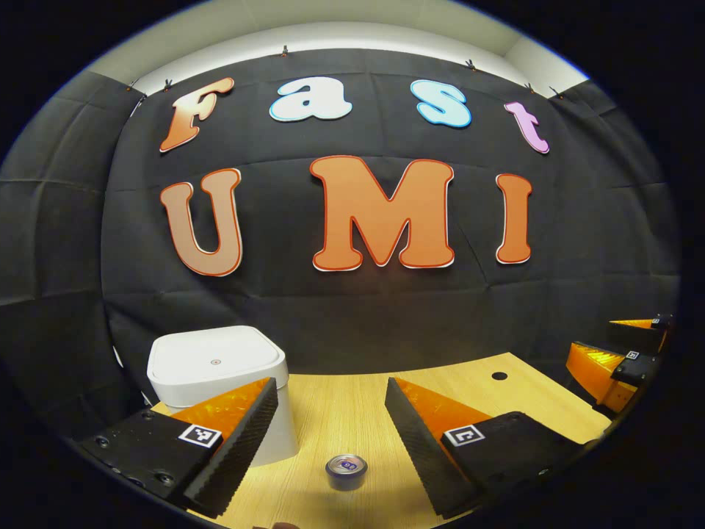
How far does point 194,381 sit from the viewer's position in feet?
0.723

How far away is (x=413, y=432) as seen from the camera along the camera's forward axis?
84 mm

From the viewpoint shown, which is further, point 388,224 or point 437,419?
point 388,224

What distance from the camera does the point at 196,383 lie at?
220 mm

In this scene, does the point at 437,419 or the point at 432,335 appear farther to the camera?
the point at 432,335

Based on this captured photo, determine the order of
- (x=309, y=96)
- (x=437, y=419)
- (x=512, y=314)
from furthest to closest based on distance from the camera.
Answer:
(x=512, y=314)
(x=309, y=96)
(x=437, y=419)

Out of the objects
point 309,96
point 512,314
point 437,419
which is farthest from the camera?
point 512,314

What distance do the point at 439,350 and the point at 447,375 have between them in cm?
10.8

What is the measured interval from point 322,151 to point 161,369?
0.638 metres

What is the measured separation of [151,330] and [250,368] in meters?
0.635

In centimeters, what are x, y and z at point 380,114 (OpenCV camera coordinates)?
(9.2, -48.1, 54.2)

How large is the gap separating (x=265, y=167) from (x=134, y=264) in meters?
0.568

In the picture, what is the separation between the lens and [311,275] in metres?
0.598

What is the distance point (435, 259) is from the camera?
0.597m

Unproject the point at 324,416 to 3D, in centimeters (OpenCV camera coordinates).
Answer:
(-6.3, 44.6, 48.7)

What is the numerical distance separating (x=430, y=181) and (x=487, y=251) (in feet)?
0.908

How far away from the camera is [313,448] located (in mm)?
363

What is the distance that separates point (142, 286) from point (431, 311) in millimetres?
917

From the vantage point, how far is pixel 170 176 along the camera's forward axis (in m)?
0.526

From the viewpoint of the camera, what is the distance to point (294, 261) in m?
0.589

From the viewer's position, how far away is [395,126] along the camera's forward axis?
54.6 cm

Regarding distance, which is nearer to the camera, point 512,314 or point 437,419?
point 437,419

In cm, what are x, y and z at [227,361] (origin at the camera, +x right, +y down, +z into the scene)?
(-18.3, 16.3, 28.6)
